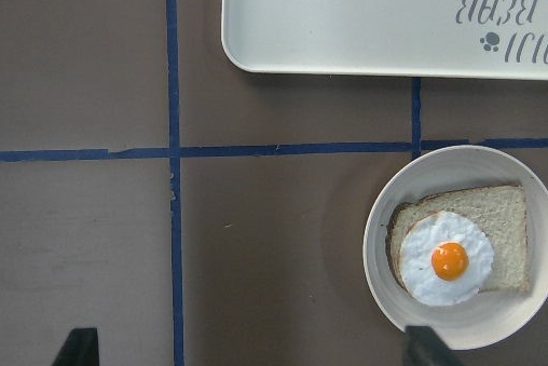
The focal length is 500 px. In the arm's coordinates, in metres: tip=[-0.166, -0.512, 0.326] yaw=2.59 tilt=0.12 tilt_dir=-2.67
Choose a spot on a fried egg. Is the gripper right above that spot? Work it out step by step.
Fried egg: at (446, 256)
Going straight down, the gripper lands at: (202, 216)
Gap right in the image ≈ 0.226 m
Gap up in the image ≈ -0.039 m
Image right, in the arm's axes = (cos(yaw), sin(yaw)) = (cos(2.59), sin(2.59)) = (-0.852, 0.524)
Image up, in the arm's axes = (-sin(yaw), cos(yaw)) = (-0.524, -0.852)
Move = gap right × image right + gap up × image up = 0.226 × (-0.852, 0.524) + (-0.039) × (-0.524, -0.852) = (-0.172, 0.152) m
New position = tip + move = (-0.166, -0.512) + (-0.172, 0.152) = (-0.338, -0.360) m
Distance to move = √((-0.172)² + 0.152²) = 0.230 m
Lined up (within 0.02 m)? 0.230 ≥ 0.02, so no
